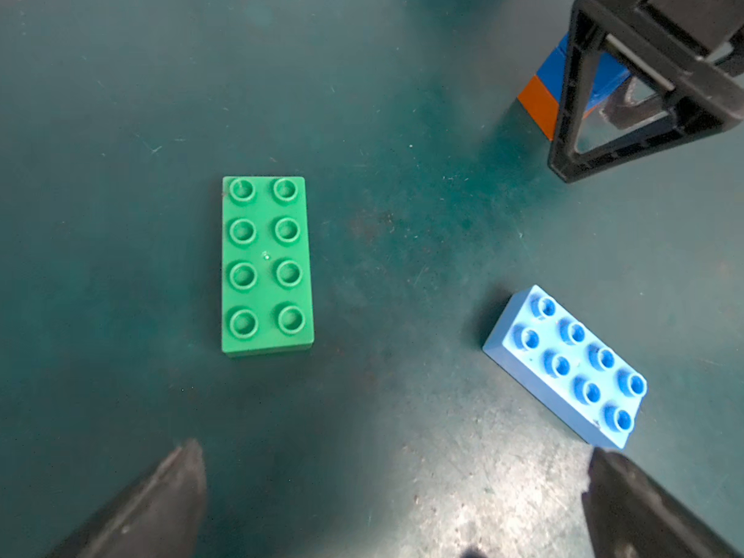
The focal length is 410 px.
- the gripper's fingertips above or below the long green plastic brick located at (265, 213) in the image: below
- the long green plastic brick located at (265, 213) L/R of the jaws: left
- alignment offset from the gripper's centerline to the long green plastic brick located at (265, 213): left 2.0 in / up 1.1 in
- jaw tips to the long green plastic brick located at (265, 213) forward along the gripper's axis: 3.3 in
